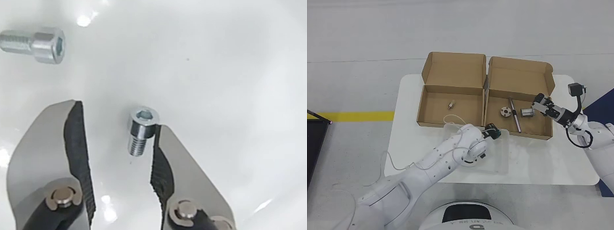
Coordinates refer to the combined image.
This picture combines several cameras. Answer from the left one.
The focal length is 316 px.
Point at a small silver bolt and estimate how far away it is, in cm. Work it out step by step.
Pixel: (140, 131)
Edge pixels: (139, 155), (146, 107)
Apparent size = sqrt((146 - 139)**2 + (155 - 107)**2) = 49 px
Real size ~ 2.2 cm
Distance = focal length * real size / apparent size = 316 * 2.2 / 49 = 14.2 cm
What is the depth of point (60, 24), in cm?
11.7
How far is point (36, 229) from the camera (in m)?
0.082
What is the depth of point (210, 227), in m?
0.084
